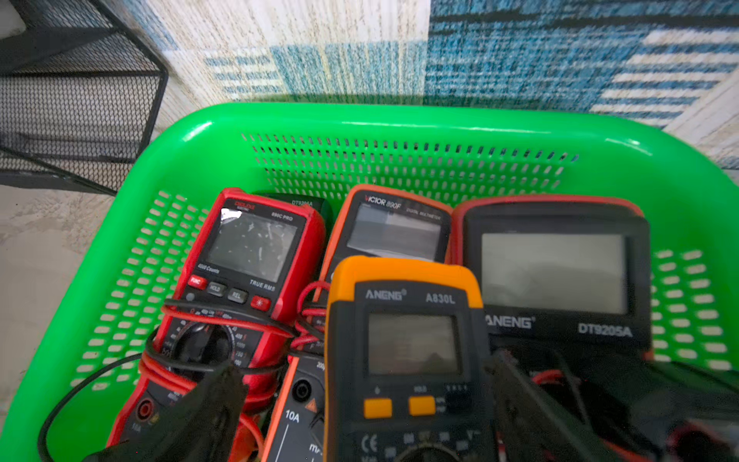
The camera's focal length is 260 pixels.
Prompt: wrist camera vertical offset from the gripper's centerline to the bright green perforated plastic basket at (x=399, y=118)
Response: up 7.1 cm

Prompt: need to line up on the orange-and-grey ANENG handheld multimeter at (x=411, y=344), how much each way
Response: right 1.8 cm, then up 0.2 cm

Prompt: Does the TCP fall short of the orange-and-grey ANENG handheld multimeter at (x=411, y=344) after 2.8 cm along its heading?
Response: no

